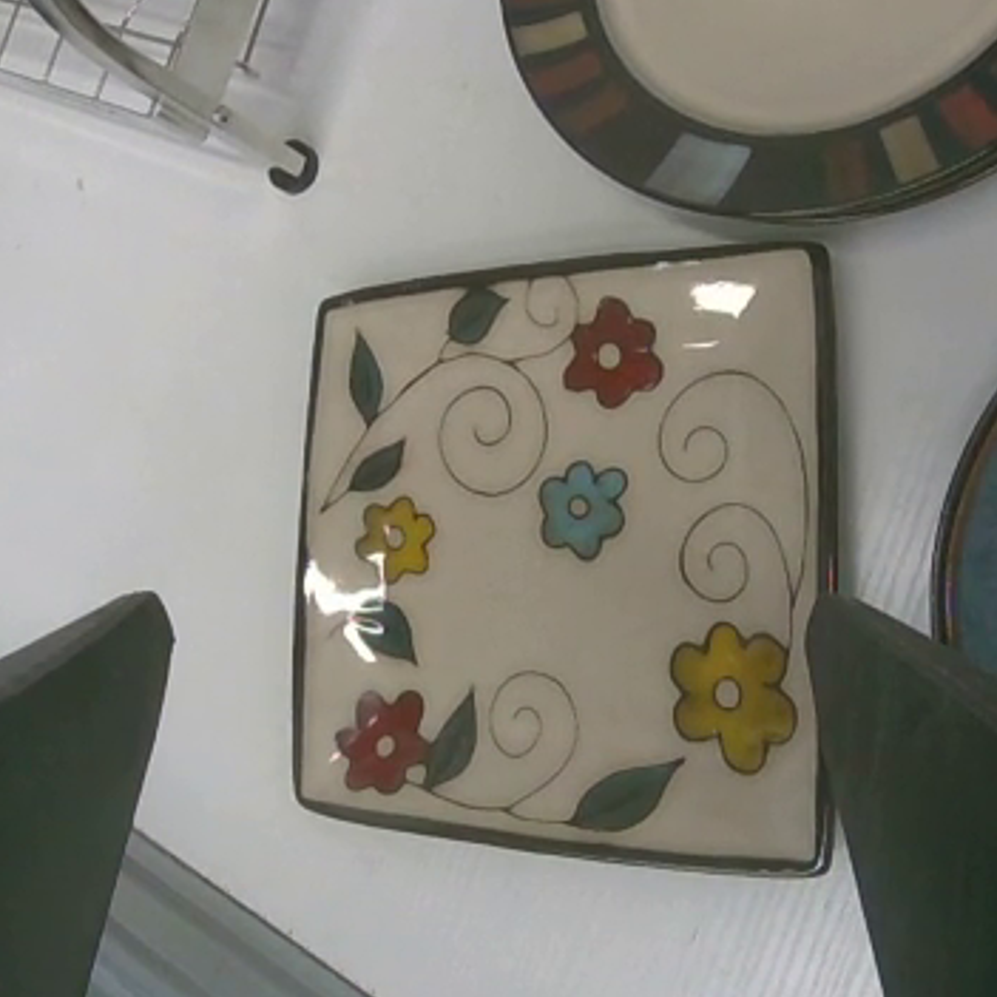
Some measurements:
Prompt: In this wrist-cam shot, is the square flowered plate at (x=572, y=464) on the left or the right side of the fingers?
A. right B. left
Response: A

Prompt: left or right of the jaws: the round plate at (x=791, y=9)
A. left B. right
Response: B

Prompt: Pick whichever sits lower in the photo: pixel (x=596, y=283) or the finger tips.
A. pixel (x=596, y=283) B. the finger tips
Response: B

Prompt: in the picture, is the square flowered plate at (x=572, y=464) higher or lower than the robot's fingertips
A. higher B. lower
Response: A

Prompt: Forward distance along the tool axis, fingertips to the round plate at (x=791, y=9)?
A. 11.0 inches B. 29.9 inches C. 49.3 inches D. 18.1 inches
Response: A

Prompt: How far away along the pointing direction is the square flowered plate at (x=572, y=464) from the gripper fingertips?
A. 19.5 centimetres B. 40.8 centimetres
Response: A

